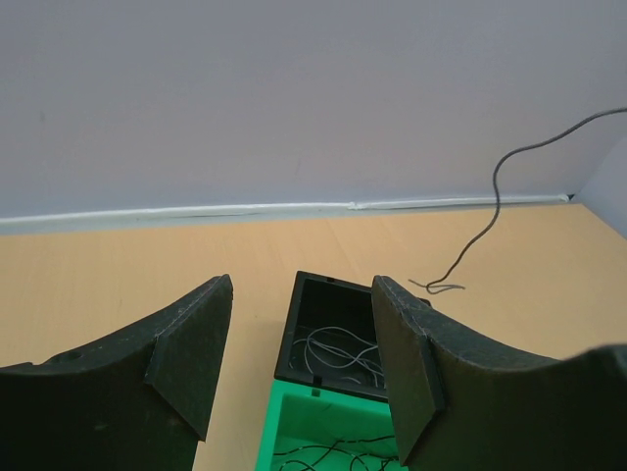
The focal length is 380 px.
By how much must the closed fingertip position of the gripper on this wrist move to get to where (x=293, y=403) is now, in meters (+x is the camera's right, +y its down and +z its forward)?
(-0.012, 0.110, 0.147)

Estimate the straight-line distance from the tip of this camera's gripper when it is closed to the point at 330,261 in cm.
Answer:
37.4

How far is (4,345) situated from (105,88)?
0.887ft

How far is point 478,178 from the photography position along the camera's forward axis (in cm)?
70.4

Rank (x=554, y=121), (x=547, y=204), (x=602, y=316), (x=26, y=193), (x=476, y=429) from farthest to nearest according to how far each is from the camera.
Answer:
(x=547, y=204) → (x=554, y=121) → (x=602, y=316) → (x=26, y=193) → (x=476, y=429)

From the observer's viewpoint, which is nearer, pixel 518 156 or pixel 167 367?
pixel 167 367

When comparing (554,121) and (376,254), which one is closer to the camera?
(376,254)

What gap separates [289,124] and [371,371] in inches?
12.65

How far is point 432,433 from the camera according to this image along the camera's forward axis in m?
0.07

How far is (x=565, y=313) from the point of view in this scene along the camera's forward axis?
54.2 cm

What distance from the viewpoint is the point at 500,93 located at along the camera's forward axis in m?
0.58

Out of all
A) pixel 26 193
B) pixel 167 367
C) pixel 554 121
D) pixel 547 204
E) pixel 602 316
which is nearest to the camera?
pixel 167 367

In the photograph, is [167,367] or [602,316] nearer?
[167,367]

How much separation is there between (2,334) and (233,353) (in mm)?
215

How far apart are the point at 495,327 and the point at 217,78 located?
459 mm

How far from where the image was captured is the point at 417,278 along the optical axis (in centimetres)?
53.3

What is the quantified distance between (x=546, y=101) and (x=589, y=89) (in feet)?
0.28

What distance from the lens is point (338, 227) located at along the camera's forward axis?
1.905 ft

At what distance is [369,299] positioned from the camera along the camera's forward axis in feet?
1.28

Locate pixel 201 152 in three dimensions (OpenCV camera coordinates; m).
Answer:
(-0.148, -0.114, 0.492)

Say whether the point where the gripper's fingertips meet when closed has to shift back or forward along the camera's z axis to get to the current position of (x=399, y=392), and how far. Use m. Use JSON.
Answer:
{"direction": "back", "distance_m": 0.047}

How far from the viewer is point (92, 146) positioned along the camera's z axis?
0.44 metres

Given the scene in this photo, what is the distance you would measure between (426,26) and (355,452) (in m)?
0.48

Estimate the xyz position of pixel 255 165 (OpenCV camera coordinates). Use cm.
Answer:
(-8.5, -10.5, 53.2)

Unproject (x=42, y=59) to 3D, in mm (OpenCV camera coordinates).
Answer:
(-264, -175, 366)

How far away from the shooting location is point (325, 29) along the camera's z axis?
0.43m

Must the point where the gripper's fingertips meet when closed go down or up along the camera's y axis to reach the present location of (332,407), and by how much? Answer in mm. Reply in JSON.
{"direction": "down", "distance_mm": 112}
